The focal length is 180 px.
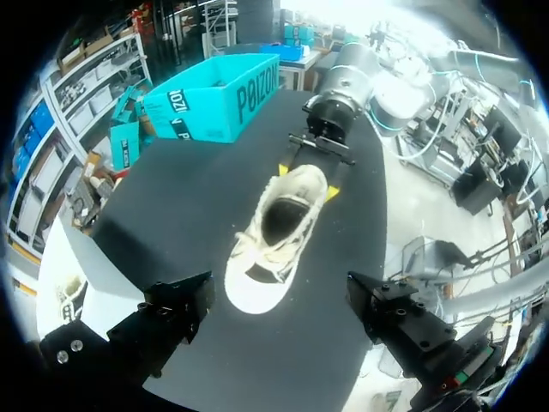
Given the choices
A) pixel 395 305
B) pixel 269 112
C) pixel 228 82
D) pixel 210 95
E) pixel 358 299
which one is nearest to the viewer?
pixel 395 305

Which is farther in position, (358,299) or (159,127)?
(159,127)

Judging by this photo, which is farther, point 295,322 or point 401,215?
point 401,215

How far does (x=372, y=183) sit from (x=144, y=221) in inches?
20.07

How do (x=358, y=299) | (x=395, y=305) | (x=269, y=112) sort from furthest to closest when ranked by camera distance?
(x=269, y=112) → (x=358, y=299) → (x=395, y=305)

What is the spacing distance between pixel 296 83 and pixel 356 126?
3.072ft

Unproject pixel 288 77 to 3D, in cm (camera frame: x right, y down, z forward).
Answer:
(8.2, -126.5, 137.3)

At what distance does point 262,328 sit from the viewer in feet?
0.756

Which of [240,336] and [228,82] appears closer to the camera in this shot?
[240,336]

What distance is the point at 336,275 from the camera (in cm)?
27.5

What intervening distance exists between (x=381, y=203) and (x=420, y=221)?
49.40 inches

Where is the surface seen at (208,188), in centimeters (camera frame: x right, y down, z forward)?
(-14.7, -4.8, 34.9)

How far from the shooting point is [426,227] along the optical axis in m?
1.144

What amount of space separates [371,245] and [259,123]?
42.0 cm

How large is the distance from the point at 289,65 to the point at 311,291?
1371 mm

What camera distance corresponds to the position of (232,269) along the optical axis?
21.8cm

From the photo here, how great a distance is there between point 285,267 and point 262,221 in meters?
0.063

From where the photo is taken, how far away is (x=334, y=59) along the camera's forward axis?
3.587ft

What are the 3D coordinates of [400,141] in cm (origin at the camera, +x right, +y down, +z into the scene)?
(130.6, -76.6, 154.9)

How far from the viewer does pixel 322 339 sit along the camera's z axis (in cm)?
22.3

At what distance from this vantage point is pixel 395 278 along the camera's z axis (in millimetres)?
847

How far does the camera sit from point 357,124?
1.646 ft

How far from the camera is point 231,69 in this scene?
55.6cm
